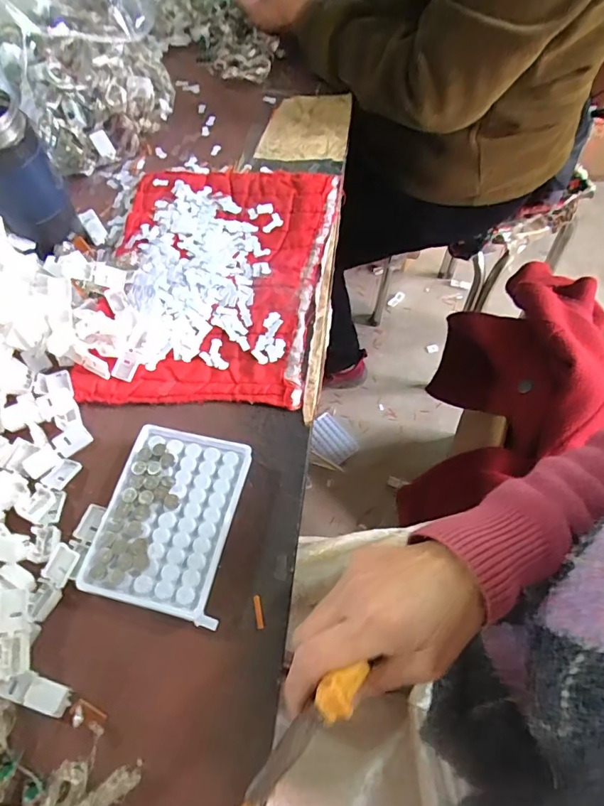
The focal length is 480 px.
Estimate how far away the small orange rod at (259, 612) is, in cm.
34.3
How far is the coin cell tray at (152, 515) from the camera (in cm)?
36.7
